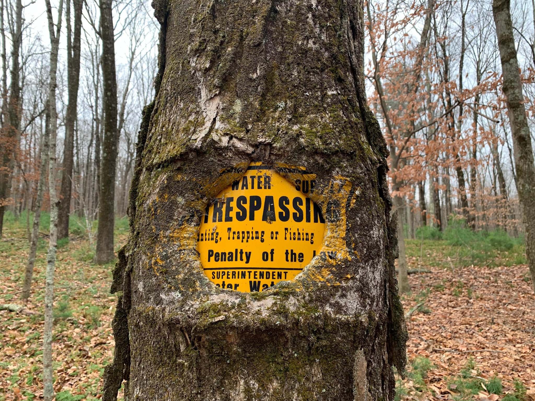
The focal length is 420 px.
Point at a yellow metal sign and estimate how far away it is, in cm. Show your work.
Location: (261, 230)
Endpoints: (209, 279), (314, 177)
Span in the image = sqrt((314 - 209)^2 + (279 - 177)^2) = 146 px
Real span ≈ 23.0 cm
Depth = focal length * real span / span in the image = 420 * 23.0 / 146 = 66.2 cm
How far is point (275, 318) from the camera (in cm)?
60.6
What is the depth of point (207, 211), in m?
0.67
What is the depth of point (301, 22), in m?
0.69
